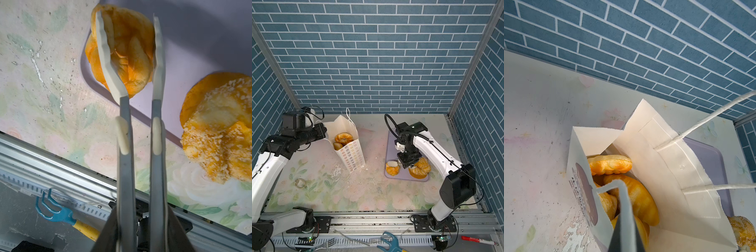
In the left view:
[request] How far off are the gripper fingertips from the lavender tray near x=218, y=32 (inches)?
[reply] 8 in
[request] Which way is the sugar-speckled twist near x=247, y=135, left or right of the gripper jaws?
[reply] right
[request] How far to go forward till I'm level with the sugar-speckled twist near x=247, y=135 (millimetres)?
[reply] 91 mm
